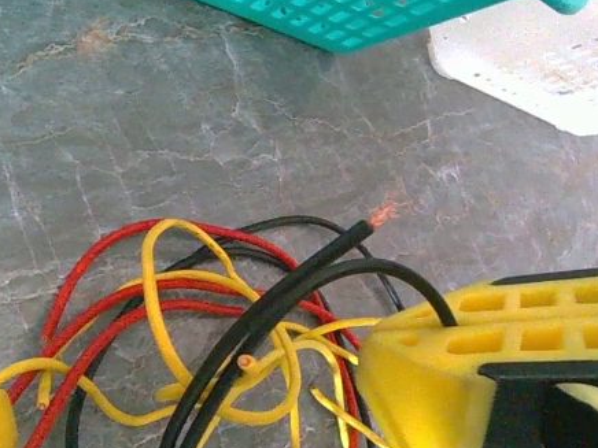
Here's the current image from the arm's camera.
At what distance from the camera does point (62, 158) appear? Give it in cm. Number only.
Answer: 16.9
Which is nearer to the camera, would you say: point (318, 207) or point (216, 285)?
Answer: point (216, 285)
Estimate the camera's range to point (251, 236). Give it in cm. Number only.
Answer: 20.3
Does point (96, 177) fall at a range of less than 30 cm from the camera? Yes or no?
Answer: yes
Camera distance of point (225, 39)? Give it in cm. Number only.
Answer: 23.1
